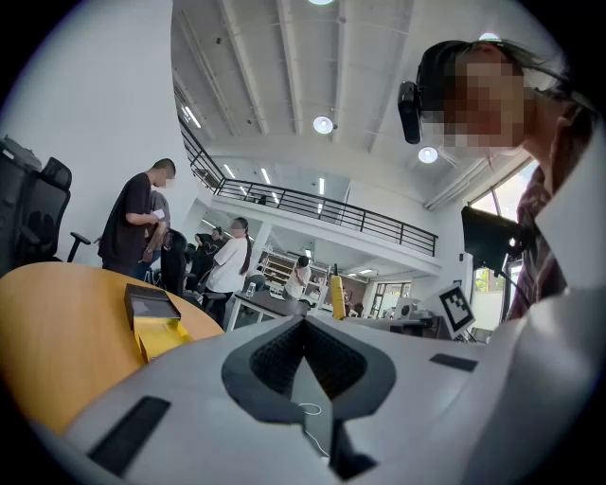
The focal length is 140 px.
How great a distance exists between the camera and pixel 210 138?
16.988ft

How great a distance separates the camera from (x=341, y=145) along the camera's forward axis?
185.56 inches

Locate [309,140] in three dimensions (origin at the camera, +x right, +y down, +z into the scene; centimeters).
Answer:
(27.4, -400.2, 482.7)

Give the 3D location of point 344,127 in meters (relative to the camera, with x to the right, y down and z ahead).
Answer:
(1.444, -3.993, 3.988)

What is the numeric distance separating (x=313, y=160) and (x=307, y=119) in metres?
1.510

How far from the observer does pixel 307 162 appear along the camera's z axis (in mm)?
4979

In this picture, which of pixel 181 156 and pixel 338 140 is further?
pixel 338 140

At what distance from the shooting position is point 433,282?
3.497 meters

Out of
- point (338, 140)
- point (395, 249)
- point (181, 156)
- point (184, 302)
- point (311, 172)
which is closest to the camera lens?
point (184, 302)

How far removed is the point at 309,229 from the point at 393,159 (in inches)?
172.03

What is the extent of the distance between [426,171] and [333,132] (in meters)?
3.918

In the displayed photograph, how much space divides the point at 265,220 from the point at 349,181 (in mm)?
3723

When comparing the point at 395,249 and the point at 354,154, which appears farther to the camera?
the point at 354,154

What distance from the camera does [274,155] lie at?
5077 mm

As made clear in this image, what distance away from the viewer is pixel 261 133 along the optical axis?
4872 mm

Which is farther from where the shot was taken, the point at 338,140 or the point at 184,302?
the point at 338,140

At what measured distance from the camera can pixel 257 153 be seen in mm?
5126

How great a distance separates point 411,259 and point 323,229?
8.676 feet

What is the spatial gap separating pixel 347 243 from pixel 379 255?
92.1 centimetres

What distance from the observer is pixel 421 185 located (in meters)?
4.505

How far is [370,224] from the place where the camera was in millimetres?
4524

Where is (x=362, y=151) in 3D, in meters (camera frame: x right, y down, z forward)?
(2.299, -3.546, 4.659)

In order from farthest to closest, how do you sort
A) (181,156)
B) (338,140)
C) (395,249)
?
(338,140) > (395,249) > (181,156)
